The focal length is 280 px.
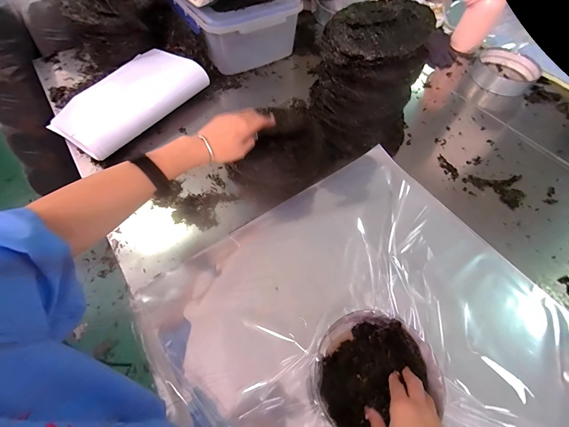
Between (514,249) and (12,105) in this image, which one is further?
(12,105)

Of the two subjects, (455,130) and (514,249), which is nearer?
(514,249)

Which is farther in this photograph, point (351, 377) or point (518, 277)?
point (518, 277)

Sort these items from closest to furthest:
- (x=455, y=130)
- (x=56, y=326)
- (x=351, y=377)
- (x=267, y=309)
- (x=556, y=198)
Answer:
1. (x=56, y=326)
2. (x=351, y=377)
3. (x=267, y=309)
4. (x=556, y=198)
5. (x=455, y=130)

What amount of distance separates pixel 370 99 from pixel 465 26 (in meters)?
0.617

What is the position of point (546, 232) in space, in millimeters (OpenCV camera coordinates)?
(550, 40, 588)

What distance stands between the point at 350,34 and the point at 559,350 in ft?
2.212

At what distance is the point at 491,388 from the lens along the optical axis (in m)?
0.479

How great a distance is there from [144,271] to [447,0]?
1377 mm

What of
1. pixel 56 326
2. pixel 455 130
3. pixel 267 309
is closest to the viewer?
pixel 56 326

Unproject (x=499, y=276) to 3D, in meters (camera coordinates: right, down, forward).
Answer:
(0.414, 0.122, 0.540)

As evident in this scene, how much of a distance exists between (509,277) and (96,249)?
4.633 feet

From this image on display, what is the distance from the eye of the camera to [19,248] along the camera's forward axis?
254 millimetres

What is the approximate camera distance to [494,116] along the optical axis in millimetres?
798

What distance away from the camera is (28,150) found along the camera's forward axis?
3.531 feet

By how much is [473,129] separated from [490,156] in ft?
0.339

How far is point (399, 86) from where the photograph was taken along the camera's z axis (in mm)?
585

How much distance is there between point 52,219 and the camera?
32.4cm

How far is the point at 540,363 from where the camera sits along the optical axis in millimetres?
457

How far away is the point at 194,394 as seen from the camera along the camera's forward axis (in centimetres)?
43.2

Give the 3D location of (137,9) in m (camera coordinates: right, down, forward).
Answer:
(-0.388, -0.538, 0.737)

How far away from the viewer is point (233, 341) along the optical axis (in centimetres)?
47.5

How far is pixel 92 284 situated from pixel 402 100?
4.190 feet
